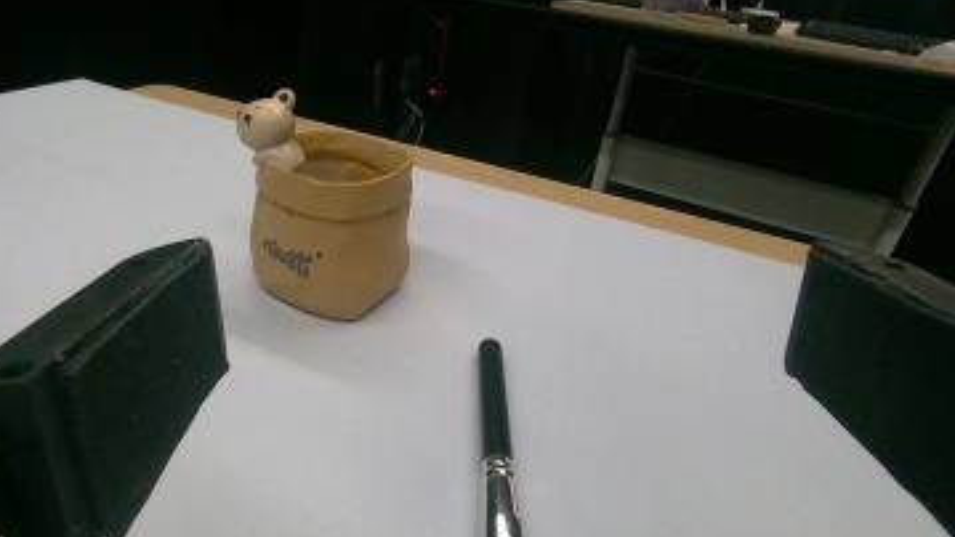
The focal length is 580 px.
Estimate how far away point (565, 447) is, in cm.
23.4
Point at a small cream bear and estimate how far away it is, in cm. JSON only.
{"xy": [267, 123], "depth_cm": 26.5}
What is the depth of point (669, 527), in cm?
20.6
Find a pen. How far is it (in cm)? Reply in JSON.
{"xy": [501, 514], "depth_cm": 19.2}
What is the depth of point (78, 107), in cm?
53.7
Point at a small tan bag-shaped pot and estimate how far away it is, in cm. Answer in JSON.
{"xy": [331, 251], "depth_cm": 27.3}
